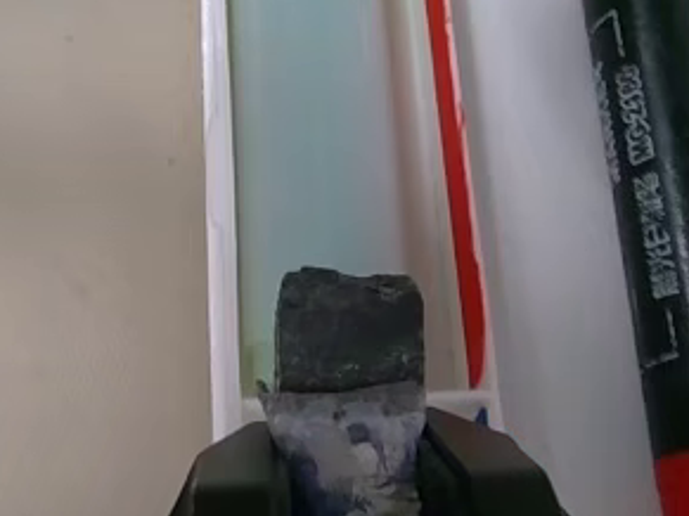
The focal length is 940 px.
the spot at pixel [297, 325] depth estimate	91 mm.
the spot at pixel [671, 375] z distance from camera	142 mm.
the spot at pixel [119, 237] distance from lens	162 mm.
